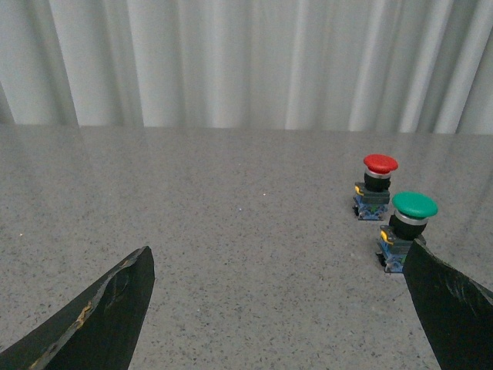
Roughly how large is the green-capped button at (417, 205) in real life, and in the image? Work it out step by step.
True span ≈ 3.6 cm
Edge pixels: (394, 205), (437, 205)
Span in pixels = 437 - 394 = 43 px
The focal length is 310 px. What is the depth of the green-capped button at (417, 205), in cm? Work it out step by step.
Distance = focal length * true span / span in pixels = 310 * 3.6 / 43 = 26.0 cm
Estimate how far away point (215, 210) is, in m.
0.40
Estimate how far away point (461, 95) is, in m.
0.63
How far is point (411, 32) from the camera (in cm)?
59.7
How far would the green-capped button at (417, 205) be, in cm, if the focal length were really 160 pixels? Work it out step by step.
Distance = focal length * true span / span in pixels = 160 * 3.6 / 43 = 13.4 cm
